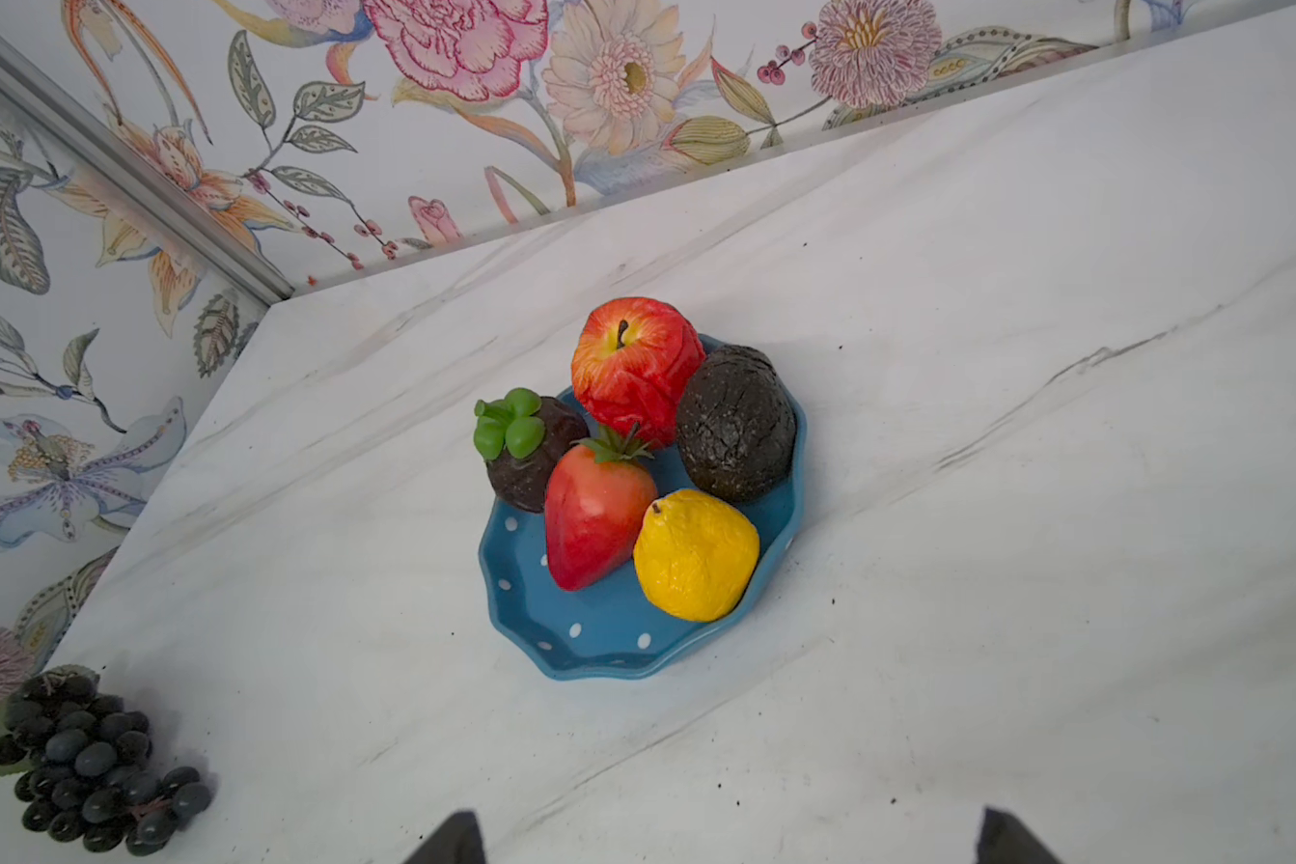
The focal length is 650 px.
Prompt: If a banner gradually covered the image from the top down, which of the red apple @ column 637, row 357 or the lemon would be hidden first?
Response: the red apple

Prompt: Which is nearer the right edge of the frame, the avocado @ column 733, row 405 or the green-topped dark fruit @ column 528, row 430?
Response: the avocado

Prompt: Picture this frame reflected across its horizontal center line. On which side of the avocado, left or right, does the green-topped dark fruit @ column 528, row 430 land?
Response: left

